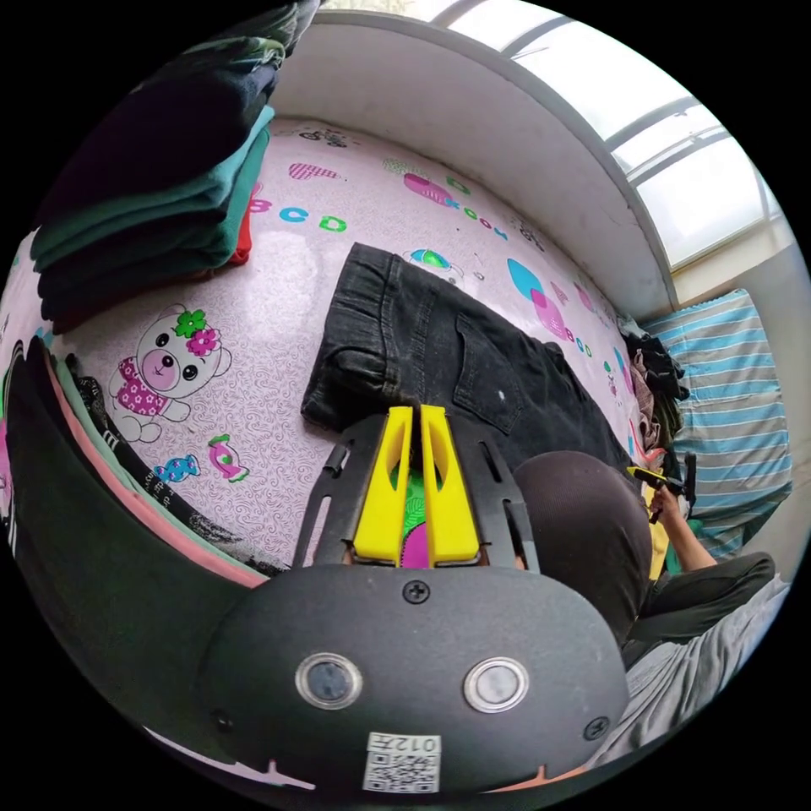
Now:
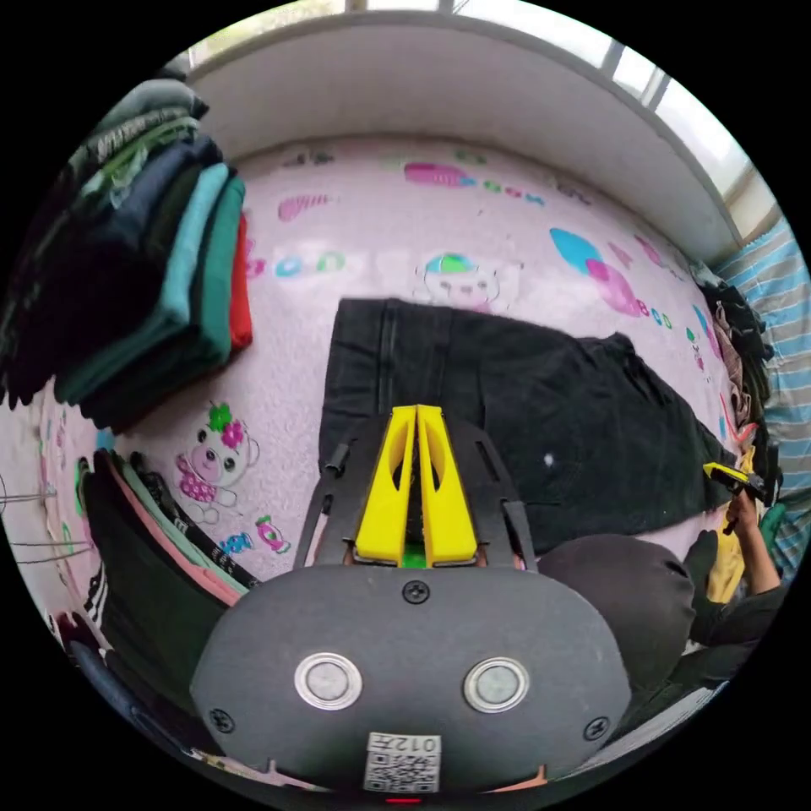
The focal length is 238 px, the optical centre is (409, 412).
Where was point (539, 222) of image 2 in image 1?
[501, 251]
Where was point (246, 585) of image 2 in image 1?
[185, 522]
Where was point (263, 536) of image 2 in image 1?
[216, 460]
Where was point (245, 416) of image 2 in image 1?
[222, 326]
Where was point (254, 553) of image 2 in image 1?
[199, 482]
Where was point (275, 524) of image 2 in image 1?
[234, 445]
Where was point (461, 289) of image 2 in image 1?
hidden
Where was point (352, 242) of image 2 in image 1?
[354, 215]
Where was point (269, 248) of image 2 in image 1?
[276, 195]
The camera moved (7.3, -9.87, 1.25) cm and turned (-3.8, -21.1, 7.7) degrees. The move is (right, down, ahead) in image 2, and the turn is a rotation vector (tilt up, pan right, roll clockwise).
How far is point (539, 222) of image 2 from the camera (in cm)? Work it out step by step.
Same point in image 1: (501, 251)
Lens distortion: too large to triangulate
Depth by eye ≈ 40.5 cm
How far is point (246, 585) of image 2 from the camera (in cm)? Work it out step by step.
Same point in image 1: (185, 522)
Lens distortion: too large to triangulate
Depth by eye ≈ 19.8 cm
